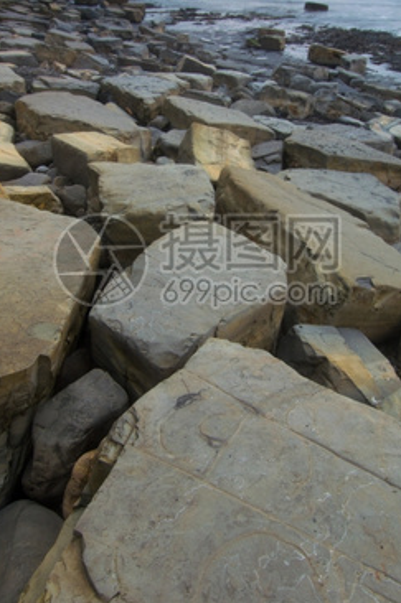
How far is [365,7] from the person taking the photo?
899 inches

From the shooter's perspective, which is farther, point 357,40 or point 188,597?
point 357,40

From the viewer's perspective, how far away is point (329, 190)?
126 inches

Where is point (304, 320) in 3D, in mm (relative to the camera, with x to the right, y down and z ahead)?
(442, 75, 2218)

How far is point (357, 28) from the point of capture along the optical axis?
15.2 m

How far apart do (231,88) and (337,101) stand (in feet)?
4.88

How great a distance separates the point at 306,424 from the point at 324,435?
0.05m

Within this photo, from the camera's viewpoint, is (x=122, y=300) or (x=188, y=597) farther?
(x=122, y=300)

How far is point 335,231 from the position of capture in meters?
2.47

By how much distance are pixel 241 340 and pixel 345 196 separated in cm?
168

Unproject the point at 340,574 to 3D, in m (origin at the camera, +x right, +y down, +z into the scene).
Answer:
(0.28, 0.55, 1.10)

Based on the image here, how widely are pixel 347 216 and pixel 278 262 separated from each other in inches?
33.3

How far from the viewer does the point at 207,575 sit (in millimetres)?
1066

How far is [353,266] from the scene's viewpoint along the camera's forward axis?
7.30ft

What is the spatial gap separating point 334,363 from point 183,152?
2.10 metres

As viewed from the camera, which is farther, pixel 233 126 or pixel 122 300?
pixel 233 126

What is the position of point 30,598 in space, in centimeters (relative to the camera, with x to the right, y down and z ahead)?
(-36, 63, 115)

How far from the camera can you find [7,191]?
251 cm

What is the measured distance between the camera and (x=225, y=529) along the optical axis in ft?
3.75

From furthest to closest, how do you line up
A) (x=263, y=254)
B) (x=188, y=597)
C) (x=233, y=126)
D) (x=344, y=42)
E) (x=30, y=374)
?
1. (x=344, y=42)
2. (x=233, y=126)
3. (x=263, y=254)
4. (x=30, y=374)
5. (x=188, y=597)

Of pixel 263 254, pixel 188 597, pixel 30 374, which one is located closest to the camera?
pixel 188 597

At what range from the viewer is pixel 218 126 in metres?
4.03

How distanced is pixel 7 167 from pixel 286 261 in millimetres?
1699
